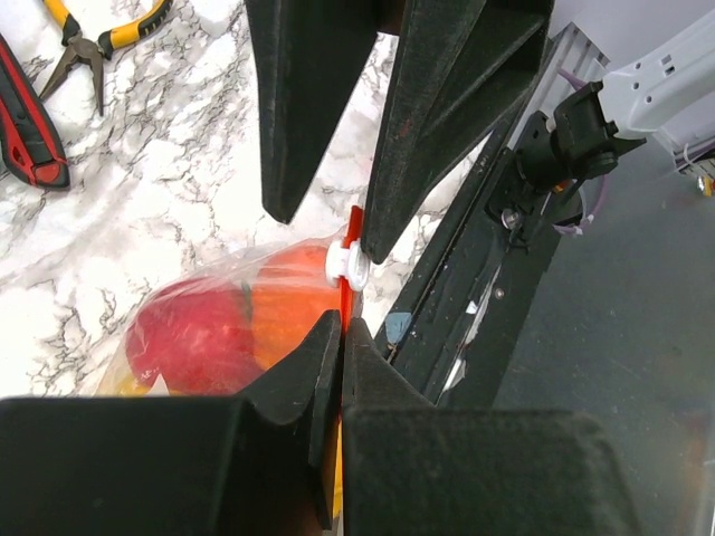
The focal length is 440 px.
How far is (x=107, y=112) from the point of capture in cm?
37.8

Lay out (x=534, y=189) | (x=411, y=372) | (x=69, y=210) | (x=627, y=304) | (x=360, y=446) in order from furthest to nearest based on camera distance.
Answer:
(x=627, y=304)
(x=534, y=189)
(x=411, y=372)
(x=69, y=210)
(x=360, y=446)

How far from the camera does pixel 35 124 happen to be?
0.337 meters

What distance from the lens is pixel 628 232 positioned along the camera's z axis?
0.636m

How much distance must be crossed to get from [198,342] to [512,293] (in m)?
0.392

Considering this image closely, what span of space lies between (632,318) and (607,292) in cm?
5.6

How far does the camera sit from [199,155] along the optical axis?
40.3cm

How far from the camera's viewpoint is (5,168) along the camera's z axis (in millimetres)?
336

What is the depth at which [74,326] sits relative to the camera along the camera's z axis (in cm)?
33.3

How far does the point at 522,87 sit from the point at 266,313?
163mm

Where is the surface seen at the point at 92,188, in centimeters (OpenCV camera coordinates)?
(-22.3, -7.1, 36.0)

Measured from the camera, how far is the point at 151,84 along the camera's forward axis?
400mm

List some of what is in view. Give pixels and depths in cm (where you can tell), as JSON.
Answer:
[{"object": "zipper", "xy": [345, 296]}, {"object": "white slider", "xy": [355, 259], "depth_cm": 12.6}]

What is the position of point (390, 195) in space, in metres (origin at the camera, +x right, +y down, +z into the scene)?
(0.008, -0.020, 0.113)

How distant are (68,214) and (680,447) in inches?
29.80

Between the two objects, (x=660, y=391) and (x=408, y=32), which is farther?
(x=660, y=391)

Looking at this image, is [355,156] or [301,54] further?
[355,156]

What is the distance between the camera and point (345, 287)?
5.23 inches
